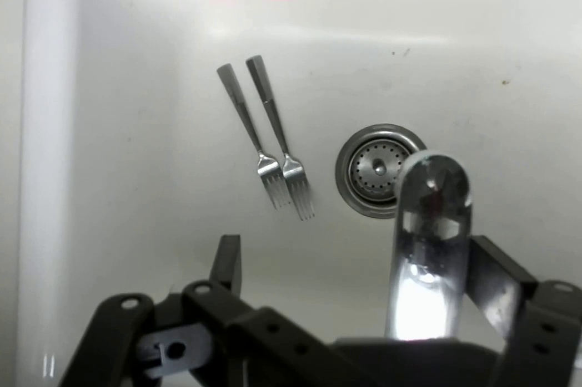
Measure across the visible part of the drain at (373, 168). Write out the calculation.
Physical span ≈ 11.1 cm
Edges: (355, 209), (394, 125)
Span in the image = √((394 - 355)² + (209 - 125)²) = 93 px
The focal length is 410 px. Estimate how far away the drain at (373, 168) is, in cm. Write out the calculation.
Depth = focal length × physical span / span in the image = 410 × 11.1 / 93 = 48.9 cm
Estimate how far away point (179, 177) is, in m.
0.515
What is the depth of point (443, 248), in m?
0.146
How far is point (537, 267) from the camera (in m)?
0.465
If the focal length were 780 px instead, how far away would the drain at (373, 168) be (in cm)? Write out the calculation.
Depth = focal length × physical span / span in the image = 780 × 11.1 / 93 = 93.1 cm
